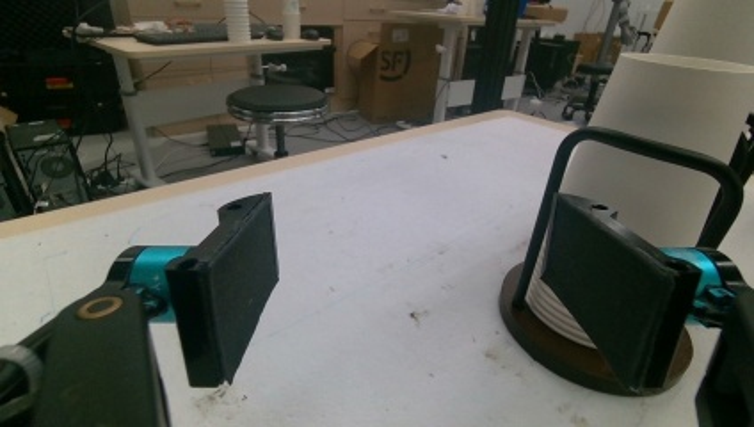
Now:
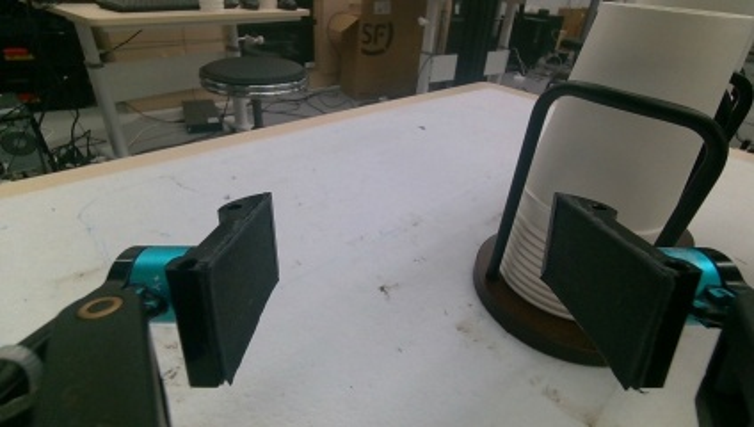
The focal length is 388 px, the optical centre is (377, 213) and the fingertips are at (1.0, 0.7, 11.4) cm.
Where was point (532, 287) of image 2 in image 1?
[558, 316]
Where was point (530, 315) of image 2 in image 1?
[556, 344]
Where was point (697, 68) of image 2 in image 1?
[711, 117]
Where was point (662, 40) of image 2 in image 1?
[676, 92]
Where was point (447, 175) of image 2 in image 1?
[470, 204]
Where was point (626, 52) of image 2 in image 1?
[643, 102]
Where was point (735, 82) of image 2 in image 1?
[751, 123]
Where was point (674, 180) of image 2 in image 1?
[694, 220]
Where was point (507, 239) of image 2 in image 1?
[533, 269]
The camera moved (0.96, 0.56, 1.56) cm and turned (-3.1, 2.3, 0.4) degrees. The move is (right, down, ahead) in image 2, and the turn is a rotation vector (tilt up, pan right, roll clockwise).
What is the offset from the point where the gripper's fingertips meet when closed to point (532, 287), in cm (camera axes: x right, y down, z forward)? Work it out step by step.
Match in image 1: (558, 316)
Lens distortion: small
Without the rotation = (558, 316) rotated by (3.1, -2.3, -0.4) degrees = (538, 291)
Disparity in x = 538 - 532 = 6 px, too small to triangulate
Depth ≈ 20.5 cm
Right of the camera = (x - centre x) × depth / focal length = (532 - 377) × 20.5 / 388 = 8.2 cm
Down from the camera = (y - centre y) × depth / focal length = (287 - 213) × 20.5 / 388 = 3.9 cm
Offset = (right, down, depth) - fingertips = (8.2, 3.9, 20.5) - (1.0, 0.7, 11.4) = (7.2, 3.2, 9.1) cm
Between the fingers? no
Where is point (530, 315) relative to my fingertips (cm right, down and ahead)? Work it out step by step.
Match in image 1: (556, 344)
Lens distortion: small
Without the rotation = (556, 344) rotated by (3.1, -2.3, -0.4) degrees = (536, 318)
Disparity in x = 536 - 530 = 6 px, too small to triangulate
Depth ≈ 20.6 cm
Right of the camera = (x - centre x) × depth / focal length = (530 - 377) × 20.6 / 388 = 8.1 cm
Down from the camera = (y - centre y) × depth / focal length = (315 - 213) × 20.6 / 388 = 5.4 cm
Offset = (right, down, depth) - fingertips = (8.1, 5.4, 20.6) - (1.0, 0.7, 11.4) = (7.1, 4.7, 9.2) cm
Between the fingers? no
